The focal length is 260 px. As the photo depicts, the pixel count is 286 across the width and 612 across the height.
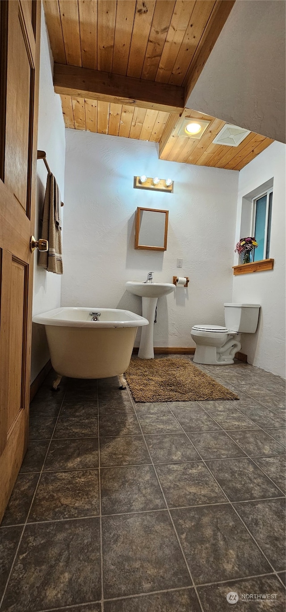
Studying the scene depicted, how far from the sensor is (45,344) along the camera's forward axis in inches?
80.6

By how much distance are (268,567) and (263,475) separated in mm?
378

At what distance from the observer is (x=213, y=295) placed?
3174 mm

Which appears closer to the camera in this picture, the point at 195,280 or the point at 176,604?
the point at 176,604

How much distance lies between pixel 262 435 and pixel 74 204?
8.71ft

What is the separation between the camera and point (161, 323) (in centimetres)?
304

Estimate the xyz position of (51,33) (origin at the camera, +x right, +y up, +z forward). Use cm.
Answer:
(-64, 190, 182)

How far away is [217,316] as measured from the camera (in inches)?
125

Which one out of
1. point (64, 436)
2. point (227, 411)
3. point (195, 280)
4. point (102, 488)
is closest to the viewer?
point (102, 488)

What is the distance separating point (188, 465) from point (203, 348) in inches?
65.9

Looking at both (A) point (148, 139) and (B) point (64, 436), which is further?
(A) point (148, 139)

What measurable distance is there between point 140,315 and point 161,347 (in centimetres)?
45

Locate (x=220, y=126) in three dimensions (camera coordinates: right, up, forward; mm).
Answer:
(715, 1647, 2398)

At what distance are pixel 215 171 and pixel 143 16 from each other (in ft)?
5.58

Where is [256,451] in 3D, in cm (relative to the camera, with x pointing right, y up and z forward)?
(51, -65, 117)

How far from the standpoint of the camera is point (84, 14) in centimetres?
169

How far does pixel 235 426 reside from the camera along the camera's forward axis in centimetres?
138

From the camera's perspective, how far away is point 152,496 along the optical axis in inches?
34.5

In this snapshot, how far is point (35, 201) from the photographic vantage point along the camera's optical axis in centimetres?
109

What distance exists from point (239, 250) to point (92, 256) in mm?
1662

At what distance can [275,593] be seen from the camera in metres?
0.60

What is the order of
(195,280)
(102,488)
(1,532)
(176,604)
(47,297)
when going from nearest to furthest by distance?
1. (176,604)
2. (1,532)
3. (102,488)
4. (47,297)
5. (195,280)

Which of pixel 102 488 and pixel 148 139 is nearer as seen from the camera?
pixel 102 488
